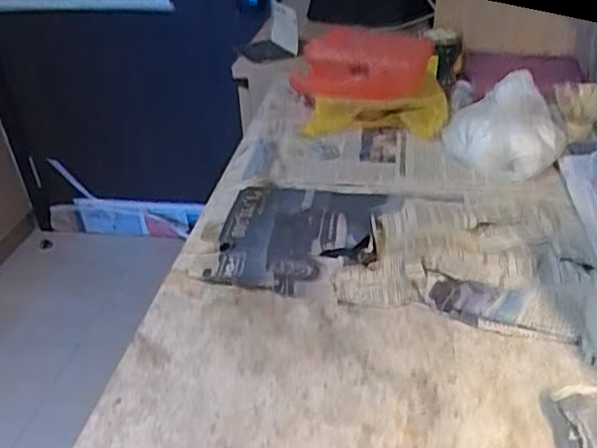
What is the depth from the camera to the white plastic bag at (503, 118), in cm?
71.6
